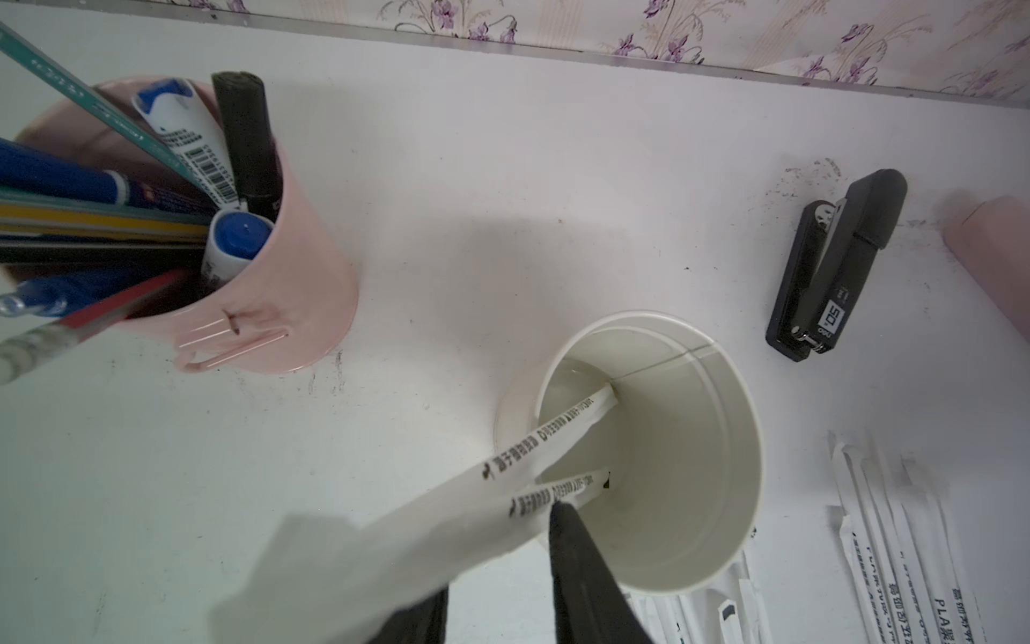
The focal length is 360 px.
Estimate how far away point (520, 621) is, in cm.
21.0
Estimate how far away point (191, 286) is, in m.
0.157
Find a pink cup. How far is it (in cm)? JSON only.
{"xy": [273, 320], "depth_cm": 15.9}
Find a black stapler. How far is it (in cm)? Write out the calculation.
Pixel: (845, 229)
Edge pixels: (781, 352), (872, 173)
Apparent size = sqrt((872 - 781)^2 + (352 - 173)^2) = 201 px
Real size ≈ 14.8 cm
Depth = focal length * real size / apparent size = 360 * 14.8 / 201 = 26.5 cm
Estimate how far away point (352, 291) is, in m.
0.233
